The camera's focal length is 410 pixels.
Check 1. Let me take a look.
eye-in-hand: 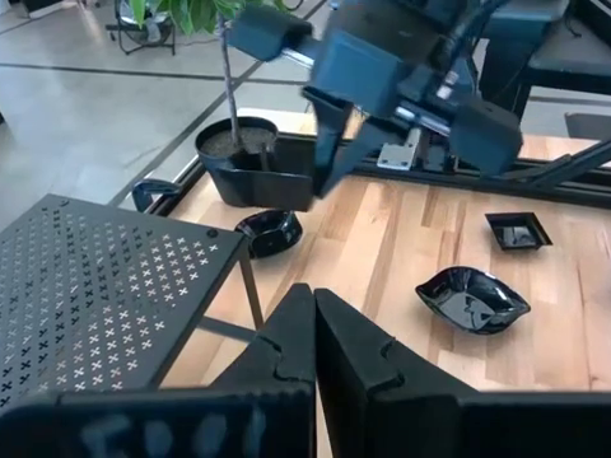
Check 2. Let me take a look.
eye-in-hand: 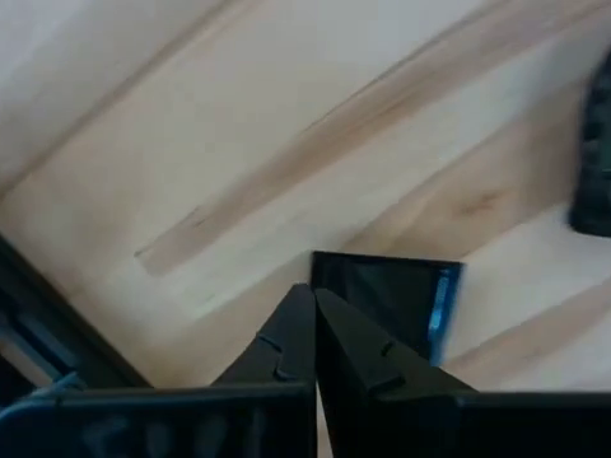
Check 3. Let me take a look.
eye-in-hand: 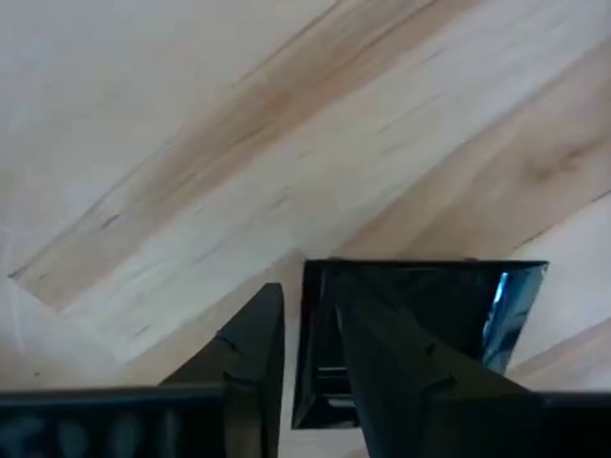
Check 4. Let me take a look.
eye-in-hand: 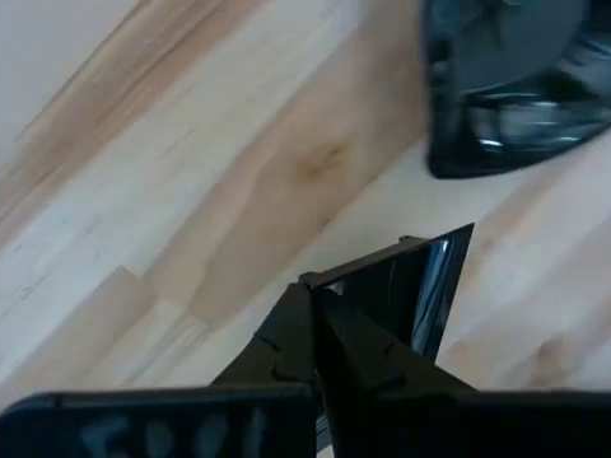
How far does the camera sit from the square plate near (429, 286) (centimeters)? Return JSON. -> {"value_cm": 13.0}
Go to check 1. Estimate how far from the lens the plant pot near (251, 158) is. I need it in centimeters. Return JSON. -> {"value_cm": 55.9}
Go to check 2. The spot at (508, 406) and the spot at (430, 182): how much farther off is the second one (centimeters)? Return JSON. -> {"value_cm": 13.7}
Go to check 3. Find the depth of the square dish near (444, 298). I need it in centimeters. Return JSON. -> {"value_cm": 12.3}
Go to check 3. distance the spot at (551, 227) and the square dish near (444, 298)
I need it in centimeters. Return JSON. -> {"value_cm": 3.6}
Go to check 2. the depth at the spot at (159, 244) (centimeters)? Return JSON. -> {"value_cm": 18.5}
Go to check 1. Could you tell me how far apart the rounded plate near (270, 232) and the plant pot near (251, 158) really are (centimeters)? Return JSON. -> {"value_cm": 10.8}
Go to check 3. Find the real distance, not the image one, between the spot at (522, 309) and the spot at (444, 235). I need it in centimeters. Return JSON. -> {"value_cm": 3.9}
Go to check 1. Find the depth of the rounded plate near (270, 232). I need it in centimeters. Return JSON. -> {"value_cm": 53.0}
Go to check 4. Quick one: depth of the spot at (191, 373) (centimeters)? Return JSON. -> {"value_cm": 15.6}
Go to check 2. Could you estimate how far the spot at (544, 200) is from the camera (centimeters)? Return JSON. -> {"value_cm": 17.6}
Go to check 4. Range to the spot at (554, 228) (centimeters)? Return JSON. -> {"value_cm": 17.6}
